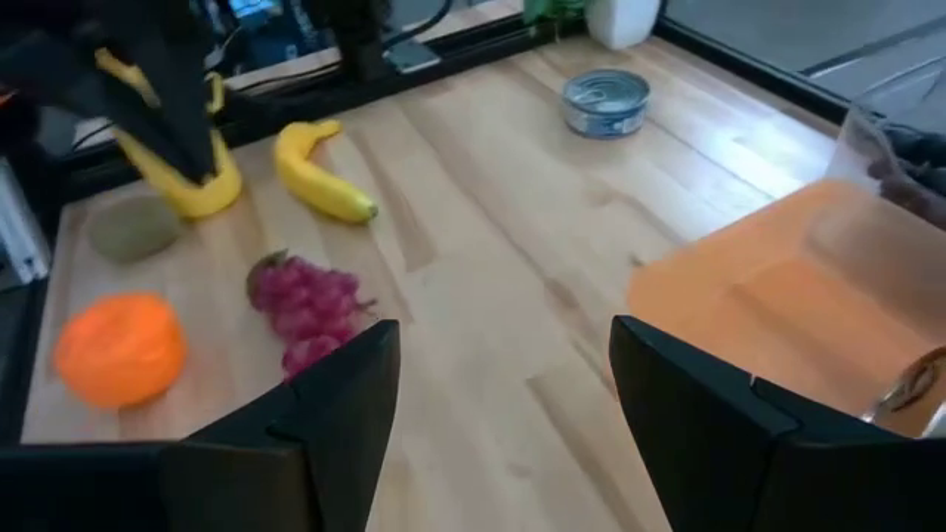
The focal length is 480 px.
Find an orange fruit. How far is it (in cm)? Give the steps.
Location: (123, 346)
Edge pixels: (96, 303), (144, 399)
Size in pixels = sqrt((144 - 96)**2 + (399 - 303)**2) = 107 px
Real size ~ 7.2 cm
Distance from the camera = focal length * real size / size in pixels = 480 * 7.2 / 107 = 32.3 cm
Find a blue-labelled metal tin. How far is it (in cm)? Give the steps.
Location: (606, 95)
Edge pixels: (563, 104), (646, 104)
Size in pixels = 646 - 563 = 83 px
Real size ~ 8.0 cm
Distance from the camera = focal length * real size / size in pixels = 480 * 8.0 / 83 = 46.3 cm
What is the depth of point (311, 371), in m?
0.08
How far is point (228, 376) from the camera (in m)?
0.34
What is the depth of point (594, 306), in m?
0.35
